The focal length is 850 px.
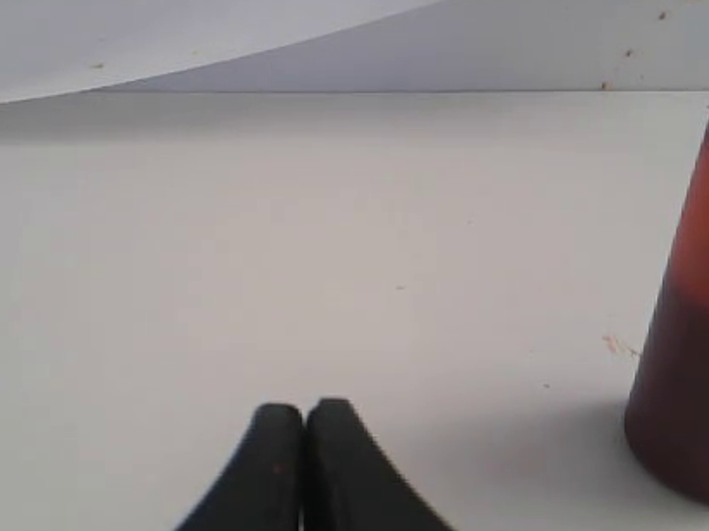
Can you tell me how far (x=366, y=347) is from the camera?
0.414 metres

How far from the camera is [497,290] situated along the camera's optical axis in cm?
45.6

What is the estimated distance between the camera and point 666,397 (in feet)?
1.115

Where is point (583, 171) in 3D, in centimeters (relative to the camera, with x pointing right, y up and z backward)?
(14.9, 6.1, -56.9)

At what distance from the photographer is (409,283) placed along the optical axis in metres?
0.459

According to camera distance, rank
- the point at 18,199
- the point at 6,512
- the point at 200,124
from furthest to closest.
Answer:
the point at 200,124, the point at 18,199, the point at 6,512

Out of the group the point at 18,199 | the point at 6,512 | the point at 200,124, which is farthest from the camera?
the point at 200,124

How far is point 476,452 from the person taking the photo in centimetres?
36.1

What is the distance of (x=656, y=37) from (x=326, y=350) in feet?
1.317

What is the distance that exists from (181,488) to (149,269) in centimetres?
15.9

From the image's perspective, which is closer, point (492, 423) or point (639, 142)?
point (492, 423)

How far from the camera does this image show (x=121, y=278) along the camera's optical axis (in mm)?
455

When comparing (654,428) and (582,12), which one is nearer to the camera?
(654,428)

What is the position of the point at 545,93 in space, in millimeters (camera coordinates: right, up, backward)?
(147, 133, -672)

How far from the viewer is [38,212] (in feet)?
1.670

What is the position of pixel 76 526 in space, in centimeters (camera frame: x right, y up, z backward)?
(-10.7, -10.0, -32.0)

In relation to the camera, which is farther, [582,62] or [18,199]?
[582,62]

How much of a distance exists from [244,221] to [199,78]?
19.7cm

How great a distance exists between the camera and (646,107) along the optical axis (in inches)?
25.75

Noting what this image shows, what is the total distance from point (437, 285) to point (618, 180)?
17.2 cm

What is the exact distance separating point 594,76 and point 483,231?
23.7cm

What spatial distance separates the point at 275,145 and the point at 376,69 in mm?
119

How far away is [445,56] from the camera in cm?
65.3
